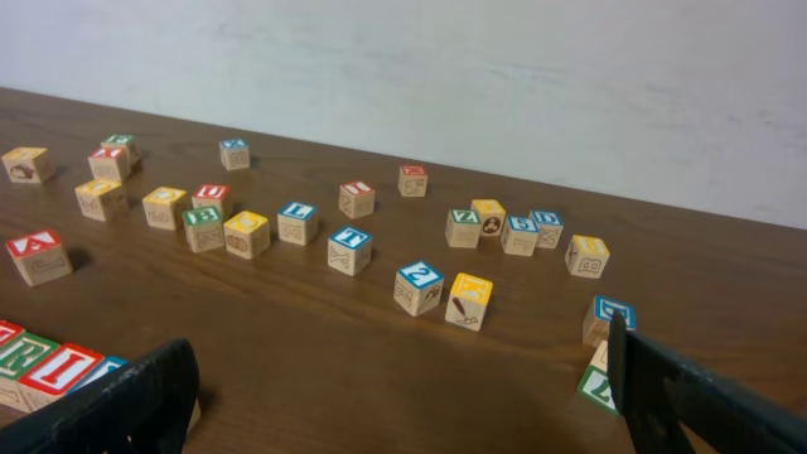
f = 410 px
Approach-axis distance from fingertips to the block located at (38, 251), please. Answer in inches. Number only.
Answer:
8.0
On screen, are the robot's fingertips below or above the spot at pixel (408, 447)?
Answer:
above
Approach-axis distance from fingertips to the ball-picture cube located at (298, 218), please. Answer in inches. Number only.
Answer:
11.3
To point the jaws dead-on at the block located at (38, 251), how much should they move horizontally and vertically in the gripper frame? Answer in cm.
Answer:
left: 28.2; down: 7.8
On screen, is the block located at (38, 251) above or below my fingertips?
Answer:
above
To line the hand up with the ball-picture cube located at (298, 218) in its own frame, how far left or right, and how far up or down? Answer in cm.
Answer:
left: 9.9; down: 8.7
